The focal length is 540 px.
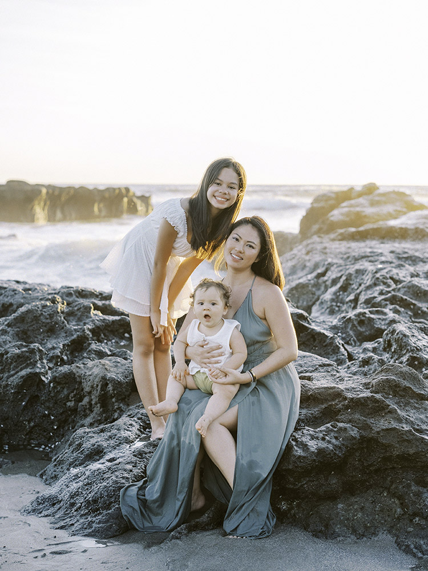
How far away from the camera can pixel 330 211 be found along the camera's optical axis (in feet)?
48.2

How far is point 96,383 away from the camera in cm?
413

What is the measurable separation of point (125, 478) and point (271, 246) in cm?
151

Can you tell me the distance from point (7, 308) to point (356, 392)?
12.7 feet

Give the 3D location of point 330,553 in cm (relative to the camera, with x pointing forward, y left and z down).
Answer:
(245, -52, 121)

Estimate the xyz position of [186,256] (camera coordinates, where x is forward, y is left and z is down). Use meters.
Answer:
(3.75, 0.19, -0.20)

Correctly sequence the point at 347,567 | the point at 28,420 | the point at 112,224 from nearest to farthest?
the point at 347,567
the point at 28,420
the point at 112,224

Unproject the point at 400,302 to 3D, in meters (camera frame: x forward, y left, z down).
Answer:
(6.06, -2.08, 0.19)

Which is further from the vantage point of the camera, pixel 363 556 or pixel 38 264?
pixel 38 264

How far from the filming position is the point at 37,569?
7.86 ft

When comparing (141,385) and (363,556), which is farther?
(141,385)

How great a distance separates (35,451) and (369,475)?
2.58 meters

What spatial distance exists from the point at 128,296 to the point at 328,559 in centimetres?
201

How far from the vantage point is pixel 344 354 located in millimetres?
4711

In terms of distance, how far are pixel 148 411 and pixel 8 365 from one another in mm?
1587

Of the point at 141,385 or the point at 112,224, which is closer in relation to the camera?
the point at 141,385

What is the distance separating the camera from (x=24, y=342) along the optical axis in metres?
4.63

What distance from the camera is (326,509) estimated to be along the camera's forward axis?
2.67 metres

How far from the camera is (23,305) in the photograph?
5.45m

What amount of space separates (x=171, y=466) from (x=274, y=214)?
2930cm

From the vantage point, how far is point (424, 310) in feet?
19.2

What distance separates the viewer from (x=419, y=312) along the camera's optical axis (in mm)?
5879

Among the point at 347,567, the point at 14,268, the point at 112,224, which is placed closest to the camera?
the point at 347,567
